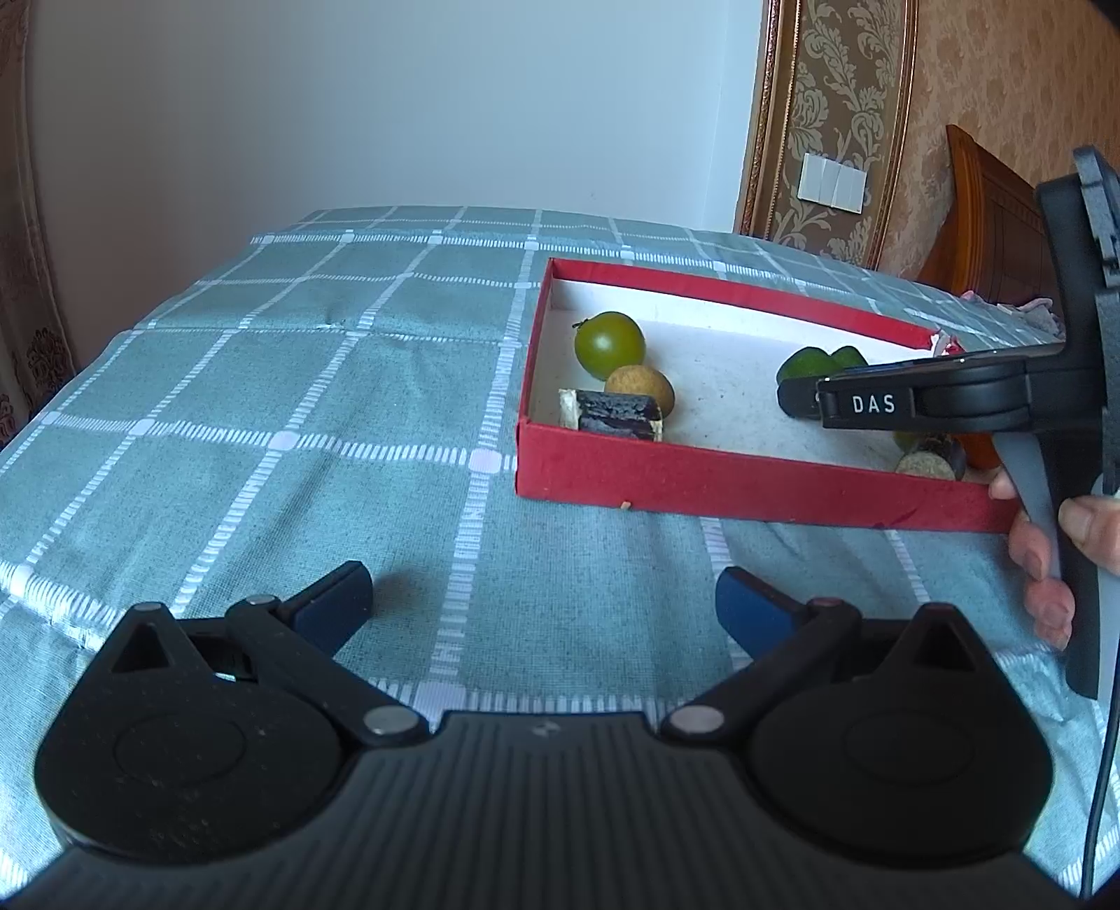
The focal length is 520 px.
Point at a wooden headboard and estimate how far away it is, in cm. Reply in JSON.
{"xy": [970, 244], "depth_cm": 84.1}
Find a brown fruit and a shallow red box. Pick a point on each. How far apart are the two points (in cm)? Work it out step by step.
Brown fruit: at (631, 380), depth ≈ 21.9 cm
Shallow red box: at (733, 456), depth ≈ 17.1 cm
Gap in the image plane ≈ 4.2 cm
Depth gap = 21.9 − 17.1 = 4.8 cm
Distance = √(gap in the image plane² + depth gap²) = √(4.2² + 4.8²) = 6.4 cm
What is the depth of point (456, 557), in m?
0.171
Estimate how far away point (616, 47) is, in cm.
65.4
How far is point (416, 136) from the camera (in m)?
0.689
